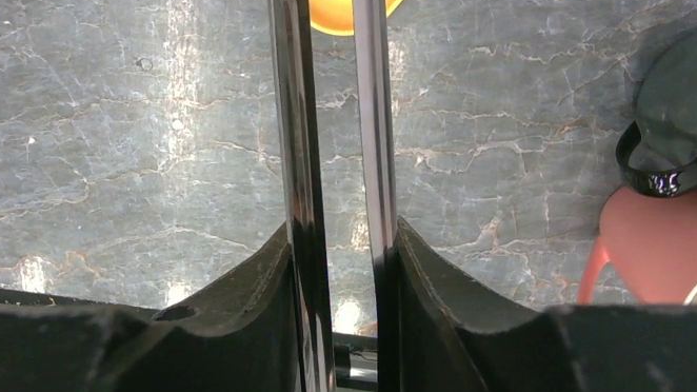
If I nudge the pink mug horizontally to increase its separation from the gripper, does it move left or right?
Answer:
right
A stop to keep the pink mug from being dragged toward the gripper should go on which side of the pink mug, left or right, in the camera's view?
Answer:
left
